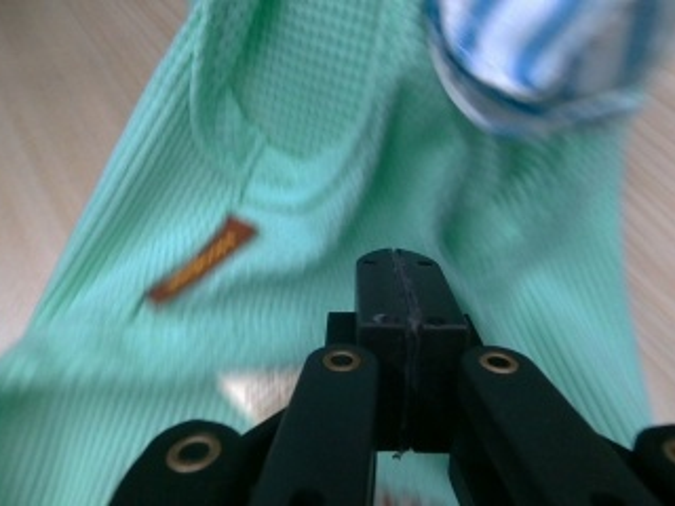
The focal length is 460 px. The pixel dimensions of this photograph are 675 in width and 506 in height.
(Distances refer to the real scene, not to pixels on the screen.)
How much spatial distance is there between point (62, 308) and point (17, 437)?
0.111 ft

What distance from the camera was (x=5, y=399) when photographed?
0.101m

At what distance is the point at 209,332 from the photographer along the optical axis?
108 millimetres

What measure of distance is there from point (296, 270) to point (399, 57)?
59 mm

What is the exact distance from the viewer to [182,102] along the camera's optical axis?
0.129 meters

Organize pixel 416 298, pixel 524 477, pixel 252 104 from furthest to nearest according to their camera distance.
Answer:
1. pixel 252 104
2. pixel 416 298
3. pixel 524 477

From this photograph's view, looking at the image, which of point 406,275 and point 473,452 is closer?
point 473,452

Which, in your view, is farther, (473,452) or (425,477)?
(425,477)

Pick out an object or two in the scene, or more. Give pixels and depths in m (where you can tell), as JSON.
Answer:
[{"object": "orange label", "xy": [201, 260]}, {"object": "mint garment", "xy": [323, 117], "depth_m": 0.129}]

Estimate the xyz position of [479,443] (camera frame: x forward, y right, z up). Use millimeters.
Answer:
(62, 20, -26)

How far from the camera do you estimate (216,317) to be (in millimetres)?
110

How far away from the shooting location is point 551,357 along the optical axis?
0.100 meters

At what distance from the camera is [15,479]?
0.094 m

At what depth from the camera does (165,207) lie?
5.06 inches

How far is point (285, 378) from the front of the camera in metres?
0.101

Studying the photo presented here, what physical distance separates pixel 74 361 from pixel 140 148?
5.8cm

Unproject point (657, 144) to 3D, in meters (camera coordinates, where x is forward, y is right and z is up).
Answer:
(0.159, 0.114, 0.039)

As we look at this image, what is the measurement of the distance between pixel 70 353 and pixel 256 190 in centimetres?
6.3
